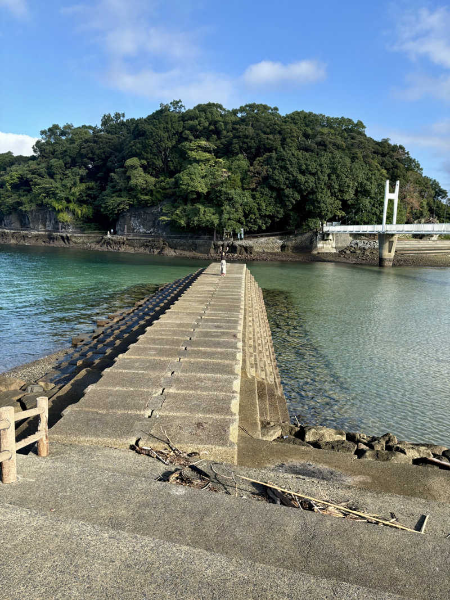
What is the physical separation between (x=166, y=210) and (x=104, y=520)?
69850 mm

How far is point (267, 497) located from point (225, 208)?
6008 centimetres

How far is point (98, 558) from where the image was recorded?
3.79 metres

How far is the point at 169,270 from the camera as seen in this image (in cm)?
4822

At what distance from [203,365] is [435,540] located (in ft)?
19.5

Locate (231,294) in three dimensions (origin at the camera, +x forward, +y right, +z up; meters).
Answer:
(20.64, 0.32, 0.25)

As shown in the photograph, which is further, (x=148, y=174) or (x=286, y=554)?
(x=148, y=174)

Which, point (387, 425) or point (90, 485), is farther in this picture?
point (387, 425)

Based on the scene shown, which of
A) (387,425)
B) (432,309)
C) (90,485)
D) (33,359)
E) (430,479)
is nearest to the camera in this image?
(90,485)

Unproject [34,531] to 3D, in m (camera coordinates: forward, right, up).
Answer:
(4.10, -1.89, -2.30)

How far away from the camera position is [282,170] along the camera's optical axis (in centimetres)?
6328

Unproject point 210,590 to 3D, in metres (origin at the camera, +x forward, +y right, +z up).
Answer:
(3.46, -0.13, -2.44)

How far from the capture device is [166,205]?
72375 millimetres

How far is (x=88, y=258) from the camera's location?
2320 inches

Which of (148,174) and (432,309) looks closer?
(432,309)

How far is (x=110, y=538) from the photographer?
4.05m

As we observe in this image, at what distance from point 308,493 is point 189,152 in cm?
7341

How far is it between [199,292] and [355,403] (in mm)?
11060

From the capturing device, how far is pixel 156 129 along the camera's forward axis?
256 ft

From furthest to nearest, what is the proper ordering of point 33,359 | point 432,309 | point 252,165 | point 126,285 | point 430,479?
1. point 252,165
2. point 126,285
3. point 432,309
4. point 33,359
5. point 430,479

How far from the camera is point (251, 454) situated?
672 centimetres

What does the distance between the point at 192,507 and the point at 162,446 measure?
5.19 feet

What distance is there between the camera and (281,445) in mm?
7219
